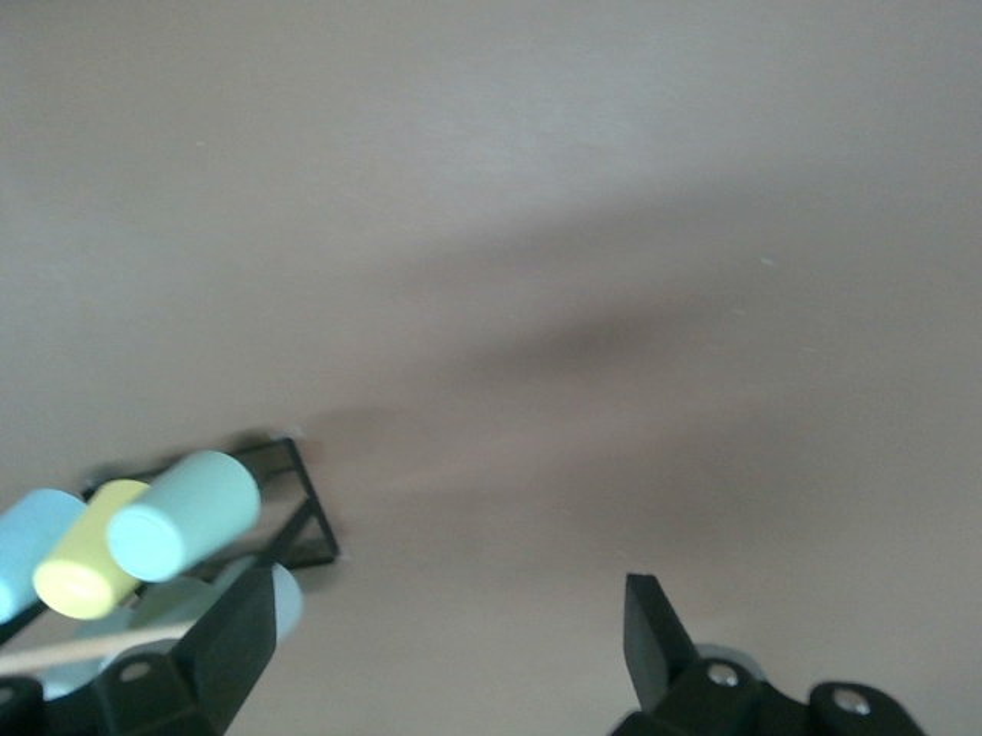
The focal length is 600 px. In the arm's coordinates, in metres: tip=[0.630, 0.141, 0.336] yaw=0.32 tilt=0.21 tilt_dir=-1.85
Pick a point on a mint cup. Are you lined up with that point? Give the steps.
Mint cup: pixel (184, 514)
Going straight down, the gripper lands at: (527, 324)
Offset right in the image ≈ -0.225 m
Offset up in the image ≈ -0.103 m
Image right, in the arm's axes = (cos(yaw), sin(yaw)) = (cos(0.32), sin(0.32)) = (0.949, 0.315)
Image up, in the arm's axes = (-sin(yaw), cos(yaw)) = (-0.315, 0.949)
Move = offset right · image right + offset up · image up = -0.225 · (0.949, 0.315) + (-0.103) · (-0.315, 0.949) = (-0.181, -0.169) m
Goal = tip + move = (0.630, 0.141) + (-0.181, -0.169) = (0.449, -0.028) m
Distance to move = √((-0.181)² + (-0.169)²) = 0.248 m
Lined up (within 0.02 m)? 0.248 ≥ 0.02, so no
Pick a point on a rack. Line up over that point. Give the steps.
Rack: pixel (299, 506)
Going straight down, the gripper lands at: (527, 324)
Offset right in the image ≈ -0.201 m
Offset up in the image ≈ -0.163 m
Image right, in the arm's axes = (cos(yaw), sin(yaw)) = (cos(0.32), sin(0.32)) = (0.949, 0.315)
Image up, in the arm's axes = (-sin(yaw), cos(yaw)) = (-0.315, 0.949)
Move = offset right · image right + offset up · image up = -0.201 · (0.949, 0.315) + (-0.163) · (-0.315, 0.949) = (-0.139, -0.218) m
Goal = tip + move = (0.630, 0.141) + (-0.139, -0.218) = (0.491, -0.077) m
Distance to move = √((-0.139)² + (-0.218)²) = 0.259 m
Already lined up (within 0.02 m)? 0.259 ≥ 0.02, so no
